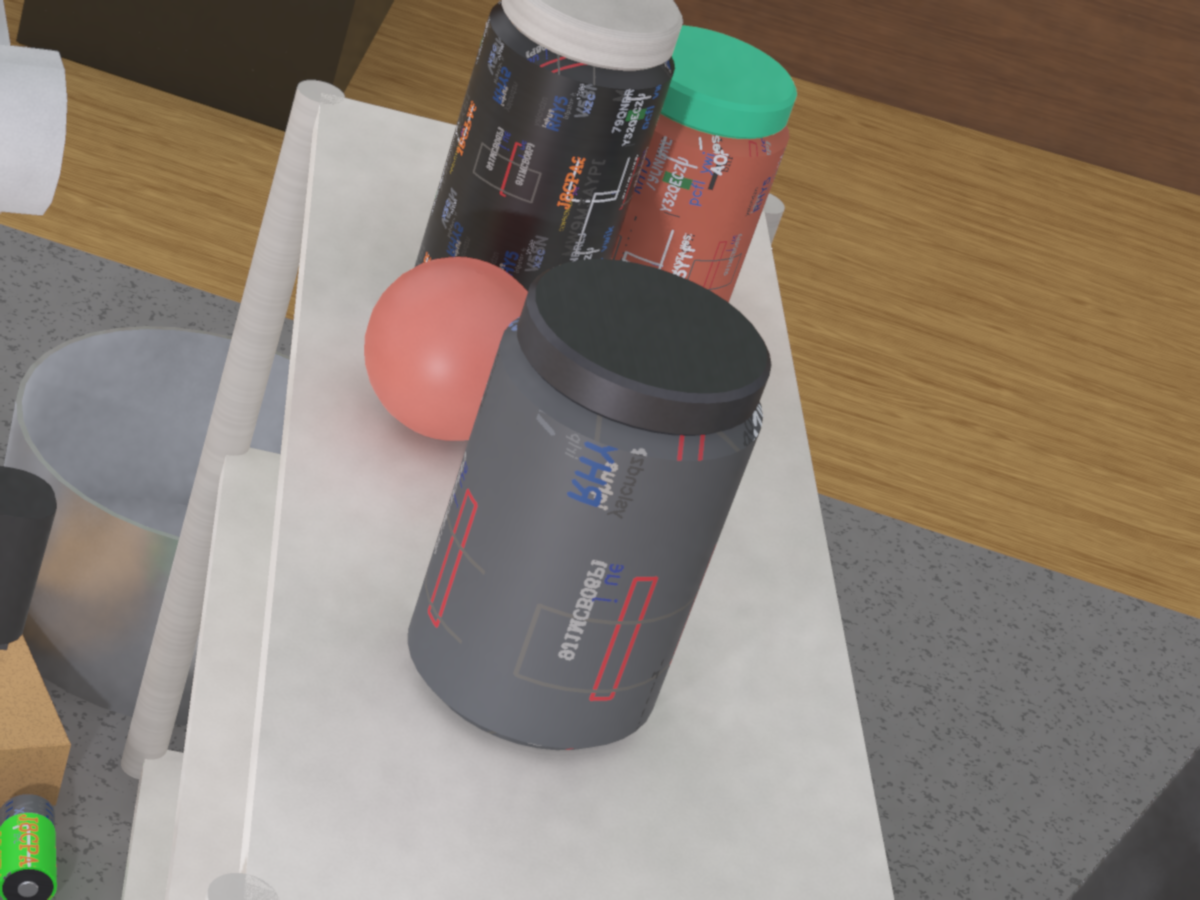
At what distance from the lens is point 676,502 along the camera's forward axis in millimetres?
826

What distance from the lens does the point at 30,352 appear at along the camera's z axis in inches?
66.38

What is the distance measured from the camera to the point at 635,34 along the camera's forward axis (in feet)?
3.271

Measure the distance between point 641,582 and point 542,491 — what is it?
0.139ft

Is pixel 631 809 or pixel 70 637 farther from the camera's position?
pixel 70 637

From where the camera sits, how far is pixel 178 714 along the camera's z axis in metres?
1.437

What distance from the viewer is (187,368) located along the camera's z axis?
154.8 centimetres

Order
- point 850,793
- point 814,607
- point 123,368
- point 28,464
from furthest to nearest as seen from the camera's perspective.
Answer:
point 123,368 → point 28,464 → point 814,607 → point 850,793

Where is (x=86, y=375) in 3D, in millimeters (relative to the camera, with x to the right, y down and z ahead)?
(-275, -40, 1517)

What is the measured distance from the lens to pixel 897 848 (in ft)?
5.021

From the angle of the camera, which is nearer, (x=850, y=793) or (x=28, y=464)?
(x=850, y=793)

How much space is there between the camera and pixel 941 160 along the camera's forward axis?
390.5 cm

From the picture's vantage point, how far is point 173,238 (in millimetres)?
3118

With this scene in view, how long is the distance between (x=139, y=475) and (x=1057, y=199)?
8.267 feet

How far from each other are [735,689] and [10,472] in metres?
0.293

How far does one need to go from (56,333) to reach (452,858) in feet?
3.125

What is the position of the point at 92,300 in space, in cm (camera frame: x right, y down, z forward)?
(-31.5, -9.3, 175.5)

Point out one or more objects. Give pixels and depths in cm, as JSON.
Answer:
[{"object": "battery", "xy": [27, 849], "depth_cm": 129.6}, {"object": "ball", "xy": [439, 342], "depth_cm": 96.8}]
